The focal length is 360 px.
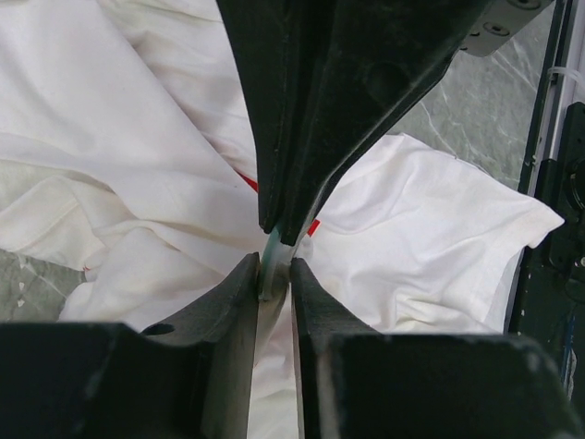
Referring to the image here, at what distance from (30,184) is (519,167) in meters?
0.437

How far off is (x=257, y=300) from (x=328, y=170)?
0.191 ft

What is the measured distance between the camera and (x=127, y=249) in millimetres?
188

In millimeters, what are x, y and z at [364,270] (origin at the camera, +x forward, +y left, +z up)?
(300, -60, -42)

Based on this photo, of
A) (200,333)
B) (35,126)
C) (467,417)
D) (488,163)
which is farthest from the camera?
(488,163)

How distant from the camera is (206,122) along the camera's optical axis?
0.276 metres

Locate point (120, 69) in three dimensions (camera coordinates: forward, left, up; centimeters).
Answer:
(23.8, 11.4, 9.9)

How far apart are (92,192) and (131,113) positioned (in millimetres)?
64

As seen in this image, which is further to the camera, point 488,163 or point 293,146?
point 488,163

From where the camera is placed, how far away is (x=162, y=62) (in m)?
0.273

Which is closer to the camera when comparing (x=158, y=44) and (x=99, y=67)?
(x=99, y=67)

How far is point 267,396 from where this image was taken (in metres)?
0.253

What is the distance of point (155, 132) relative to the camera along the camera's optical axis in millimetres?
242

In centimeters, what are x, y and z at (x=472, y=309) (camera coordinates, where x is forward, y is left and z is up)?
(32.7, -16.4, -8.2)

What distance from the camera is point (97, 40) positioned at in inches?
9.20

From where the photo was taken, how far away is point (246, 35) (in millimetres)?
71

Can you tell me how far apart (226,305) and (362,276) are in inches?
8.66

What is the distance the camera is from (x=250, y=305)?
10.7cm

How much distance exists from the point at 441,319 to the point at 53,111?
32.7 cm

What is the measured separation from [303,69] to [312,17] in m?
0.011

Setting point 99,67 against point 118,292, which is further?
point 99,67

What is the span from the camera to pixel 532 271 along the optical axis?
0.357 m

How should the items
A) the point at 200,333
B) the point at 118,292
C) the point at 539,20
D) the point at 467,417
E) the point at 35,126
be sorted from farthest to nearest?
the point at 539,20
the point at 35,126
the point at 118,292
the point at 200,333
the point at 467,417
